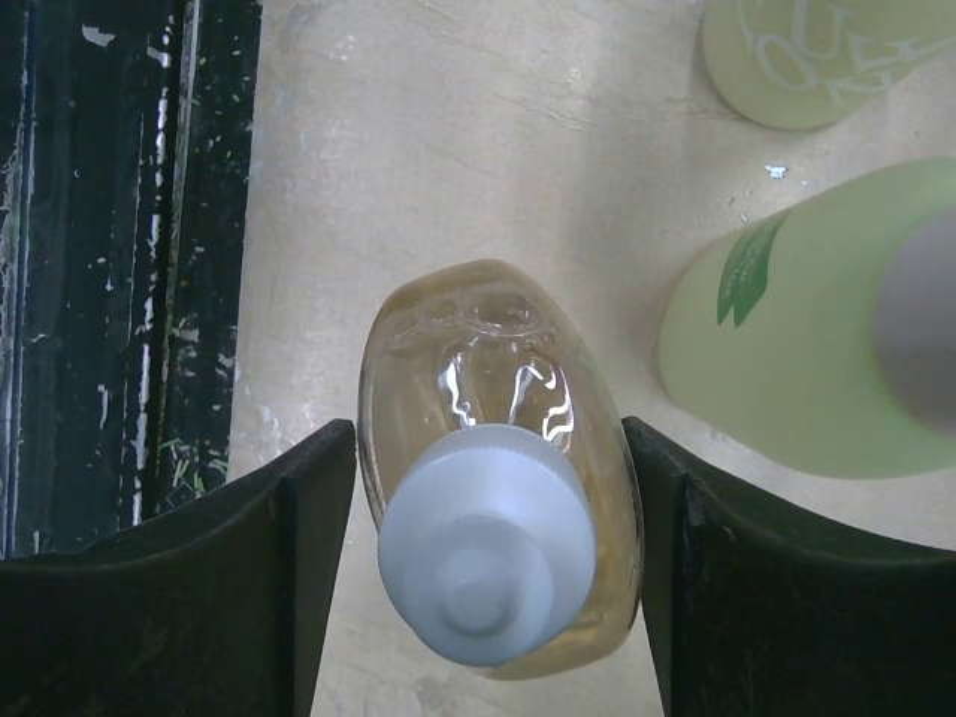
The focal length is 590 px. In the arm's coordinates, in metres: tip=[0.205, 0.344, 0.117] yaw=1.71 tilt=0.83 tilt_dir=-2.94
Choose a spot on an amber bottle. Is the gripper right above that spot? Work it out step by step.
Amber bottle: pixel (478, 351)
Spot straight below the gripper: (483, 428)
Error right in the picture ≈ 0.001 m
Error up in the picture ≈ 0.021 m
Picture right, in the arm's axes = (cos(yaw), sin(yaw)) = (cos(1.71), sin(1.71)) = (-0.139, 0.990)
Picture up, in the arm's axes = (-sin(yaw), cos(yaw)) = (-0.990, -0.139)
Move = error right × picture right + error up × picture up = 0.001 × (-0.139, 0.990) + 0.021 × (-0.990, -0.139) = (-0.021, -0.002) m
Target = tip + move = (0.205, 0.344) + (-0.021, -0.002) = (0.184, 0.342) m
Length of the move = √((-0.021)² + (-0.002)²) = 0.021 m
Lined up (within 0.02 m)? 0.021 ≥ 0.02, so no
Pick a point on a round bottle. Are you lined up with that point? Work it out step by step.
Round bottle: pixel (814, 51)
Spot straight below the gripper: (483, 428)
Error right in the picture ≈ 0.099 m
Error up in the picture ≈ 0.111 m
Picture right, in the arm's axes = (cos(yaw), sin(yaw)) = (cos(1.71), sin(1.71)) = (-0.139, 0.990)
Picture up, in the arm's axes = (-sin(yaw), cos(yaw)) = (-0.990, -0.139)
Move = error right × picture right + error up × picture up = 0.099 × (-0.139, 0.990) + 0.111 × (-0.990, -0.139) = (-0.124, 0.083) m
Target = tip + move = (0.205, 0.344) + (-0.124, 0.083) = (0.081, 0.427) m
Length of the move = √((-0.124)² + 0.083²) = 0.149 m
Lined up (within 0.02 m)? 0.149 ≥ 0.02, so no
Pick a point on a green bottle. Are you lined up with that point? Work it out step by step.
Green bottle: pixel (777, 344)
Spot straight below the gripper: (483, 428)
Error right in the picture ≈ 0.069 m
Error up in the picture ≈ 0.022 m
Picture right, in the arm's axes = (cos(yaw), sin(yaw)) = (cos(1.71), sin(1.71)) = (-0.139, 0.990)
Picture up, in the arm's axes = (-sin(yaw), cos(yaw)) = (-0.990, -0.139)
Move = error right × picture right + error up × picture up = 0.069 × (-0.139, 0.990) + 0.022 × (-0.990, -0.139) = (-0.031, 0.065) m
Target = tip + move = (0.205, 0.344) + (-0.031, 0.065) = (0.174, 0.409) m
Length of the move = √((-0.031)² + 0.065²) = 0.072 m
Lined up (within 0.02 m)? 0.072 ≥ 0.02, so no
